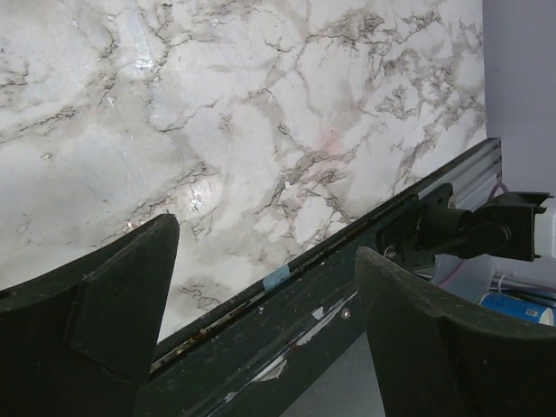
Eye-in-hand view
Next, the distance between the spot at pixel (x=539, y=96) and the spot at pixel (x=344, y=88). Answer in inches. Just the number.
17.2

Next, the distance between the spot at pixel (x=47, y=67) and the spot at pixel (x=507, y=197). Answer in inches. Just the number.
18.3

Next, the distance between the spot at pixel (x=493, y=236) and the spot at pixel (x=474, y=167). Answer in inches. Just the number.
10.2

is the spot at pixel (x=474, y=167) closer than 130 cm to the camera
yes

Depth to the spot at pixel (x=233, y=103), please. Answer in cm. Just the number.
28.6

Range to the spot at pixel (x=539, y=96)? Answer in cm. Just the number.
59.3

